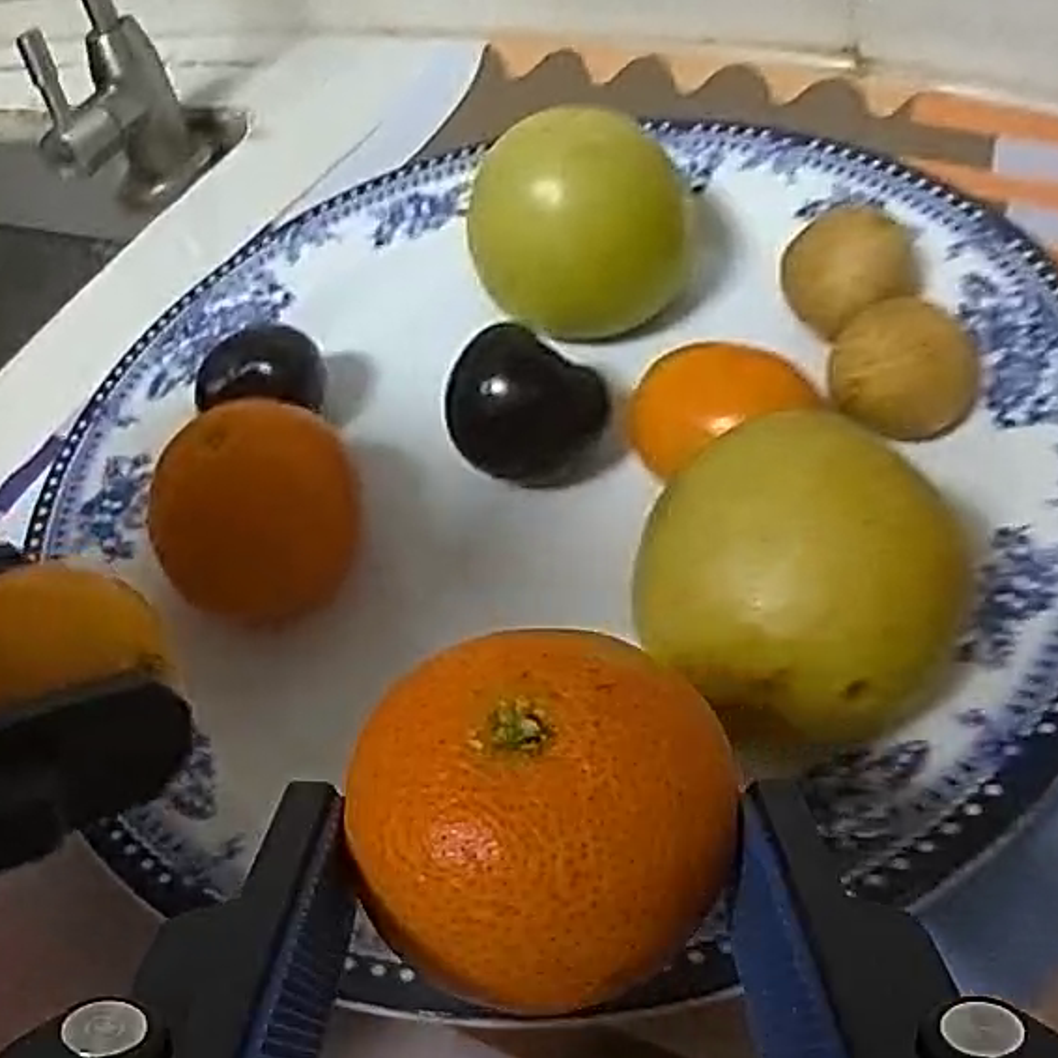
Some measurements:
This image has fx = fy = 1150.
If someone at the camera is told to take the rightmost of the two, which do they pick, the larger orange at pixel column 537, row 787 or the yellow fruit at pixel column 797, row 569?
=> the yellow fruit
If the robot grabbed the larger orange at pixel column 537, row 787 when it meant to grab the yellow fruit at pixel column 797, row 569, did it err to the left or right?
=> left
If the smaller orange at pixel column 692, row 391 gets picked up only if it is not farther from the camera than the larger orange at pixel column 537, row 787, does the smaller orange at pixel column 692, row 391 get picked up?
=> no
